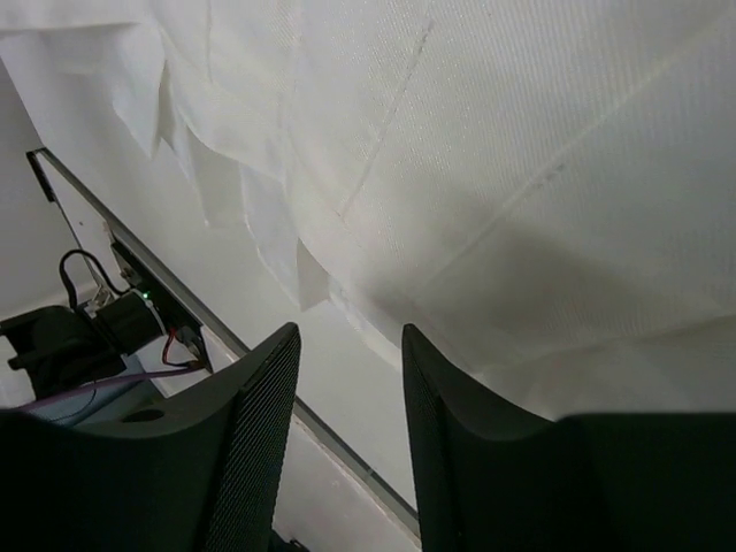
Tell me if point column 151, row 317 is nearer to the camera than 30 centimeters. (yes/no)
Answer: No.
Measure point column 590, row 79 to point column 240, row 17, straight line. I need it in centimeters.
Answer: Approx. 12.6 centimeters.
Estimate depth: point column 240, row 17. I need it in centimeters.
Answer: Approx. 16.2 centimeters.
